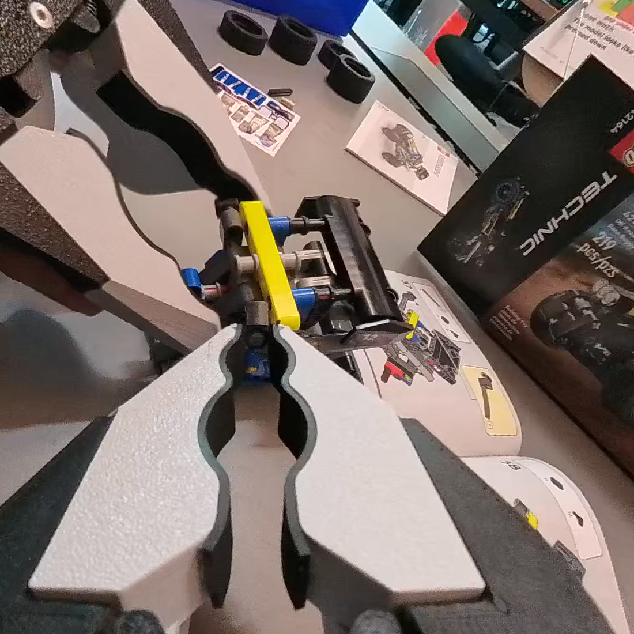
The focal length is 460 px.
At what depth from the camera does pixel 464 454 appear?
0.245 meters

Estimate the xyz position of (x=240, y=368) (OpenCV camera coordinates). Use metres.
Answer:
(-0.022, 0.015, 0.125)

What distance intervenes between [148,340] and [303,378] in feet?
0.364

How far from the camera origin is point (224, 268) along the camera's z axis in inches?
6.80

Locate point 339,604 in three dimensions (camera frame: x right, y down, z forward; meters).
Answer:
(0.003, 0.044, 0.067)

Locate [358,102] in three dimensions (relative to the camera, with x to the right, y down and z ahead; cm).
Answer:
(3.4, -20.9, 50.1)

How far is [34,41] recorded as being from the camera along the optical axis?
0.376 ft

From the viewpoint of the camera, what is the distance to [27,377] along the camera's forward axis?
15.4 centimetres

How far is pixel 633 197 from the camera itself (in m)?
0.278

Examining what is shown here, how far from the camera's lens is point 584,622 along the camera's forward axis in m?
0.061

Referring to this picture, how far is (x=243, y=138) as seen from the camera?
0.345m

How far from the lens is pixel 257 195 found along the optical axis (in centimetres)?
18.4

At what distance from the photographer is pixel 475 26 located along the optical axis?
263.0 cm
